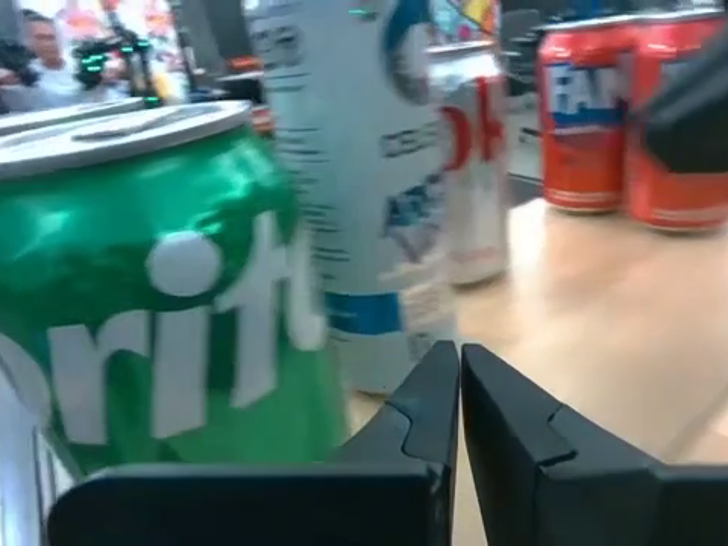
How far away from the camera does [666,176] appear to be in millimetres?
268

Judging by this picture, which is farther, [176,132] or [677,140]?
[176,132]

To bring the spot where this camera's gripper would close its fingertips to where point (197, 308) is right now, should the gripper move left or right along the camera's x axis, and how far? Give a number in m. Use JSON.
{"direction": "left", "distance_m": 0.055}

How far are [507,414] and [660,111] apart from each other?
0.206 ft

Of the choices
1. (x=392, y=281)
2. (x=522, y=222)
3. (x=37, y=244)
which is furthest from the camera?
(x=522, y=222)

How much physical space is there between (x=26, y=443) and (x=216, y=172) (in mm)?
119

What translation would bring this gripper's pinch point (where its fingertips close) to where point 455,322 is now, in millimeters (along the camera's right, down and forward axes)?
(17, 0, 93)

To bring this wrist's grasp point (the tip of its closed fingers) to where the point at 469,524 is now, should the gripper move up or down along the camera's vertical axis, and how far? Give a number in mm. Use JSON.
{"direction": "down", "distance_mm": 55}

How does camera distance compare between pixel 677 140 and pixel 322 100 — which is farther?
pixel 322 100

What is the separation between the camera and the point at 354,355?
19.0 cm

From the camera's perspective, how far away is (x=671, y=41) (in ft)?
0.795

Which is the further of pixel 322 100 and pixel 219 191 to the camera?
pixel 322 100

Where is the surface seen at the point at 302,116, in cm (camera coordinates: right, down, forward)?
(-1.8, -4.8, 15.4)

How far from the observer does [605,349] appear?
201 millimetres

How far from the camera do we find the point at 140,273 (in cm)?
9.9

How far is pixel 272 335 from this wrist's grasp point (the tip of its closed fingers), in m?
0.043

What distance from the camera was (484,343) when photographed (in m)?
0.221

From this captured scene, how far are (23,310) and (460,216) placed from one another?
0.622 feet

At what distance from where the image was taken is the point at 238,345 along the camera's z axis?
0.361ft

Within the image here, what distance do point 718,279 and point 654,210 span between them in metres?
0.064

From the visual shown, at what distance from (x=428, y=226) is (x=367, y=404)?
0.076 metres

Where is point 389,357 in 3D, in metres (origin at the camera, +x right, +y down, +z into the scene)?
(0.010, 0.032, 0.186)

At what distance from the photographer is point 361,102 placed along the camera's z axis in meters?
0.147

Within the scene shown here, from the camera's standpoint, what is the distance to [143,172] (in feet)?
0.334

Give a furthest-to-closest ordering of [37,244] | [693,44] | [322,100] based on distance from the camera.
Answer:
[693,44]
[322,100]
[37,244]

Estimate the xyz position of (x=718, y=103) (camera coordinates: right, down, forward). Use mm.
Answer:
(61, -29, 78)
